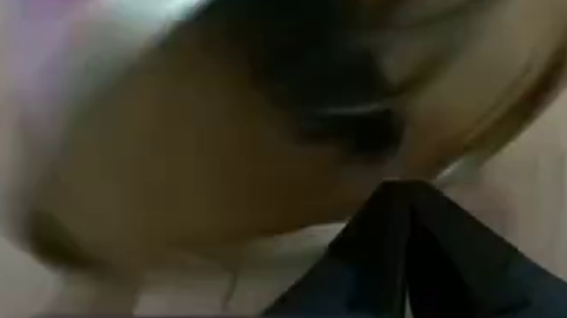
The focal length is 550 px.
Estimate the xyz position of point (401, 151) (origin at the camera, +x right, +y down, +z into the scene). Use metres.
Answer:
(0.027, -0.002, 0.122)

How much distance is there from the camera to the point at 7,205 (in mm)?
125

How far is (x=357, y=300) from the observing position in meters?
0.062

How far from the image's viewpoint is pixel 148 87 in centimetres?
9.4

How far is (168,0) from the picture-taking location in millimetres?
75

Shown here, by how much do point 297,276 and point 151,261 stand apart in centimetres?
3.0

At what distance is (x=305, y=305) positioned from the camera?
61mm

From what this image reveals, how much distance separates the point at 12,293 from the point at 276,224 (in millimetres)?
53

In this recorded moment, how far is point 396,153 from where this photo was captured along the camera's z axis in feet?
0.399

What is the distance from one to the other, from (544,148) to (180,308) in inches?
3.55

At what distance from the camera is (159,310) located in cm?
11.7

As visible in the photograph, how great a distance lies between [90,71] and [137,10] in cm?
1.1

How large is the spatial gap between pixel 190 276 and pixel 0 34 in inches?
3.01

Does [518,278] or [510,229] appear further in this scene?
[510,229]

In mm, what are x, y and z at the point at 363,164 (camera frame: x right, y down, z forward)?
(18, 1, 121)

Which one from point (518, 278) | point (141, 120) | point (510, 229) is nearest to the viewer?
point (518, 278)

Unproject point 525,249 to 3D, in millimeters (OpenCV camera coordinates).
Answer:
(54, 20, 118)

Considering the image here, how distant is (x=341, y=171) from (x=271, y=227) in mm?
19

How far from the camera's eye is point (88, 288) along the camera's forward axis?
11.8 centimetres

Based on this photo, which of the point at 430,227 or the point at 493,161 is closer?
the point at 430,227

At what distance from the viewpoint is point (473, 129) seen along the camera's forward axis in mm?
122

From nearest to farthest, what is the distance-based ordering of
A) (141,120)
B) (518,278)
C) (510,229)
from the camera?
(518,278), (141,120), (510,229)
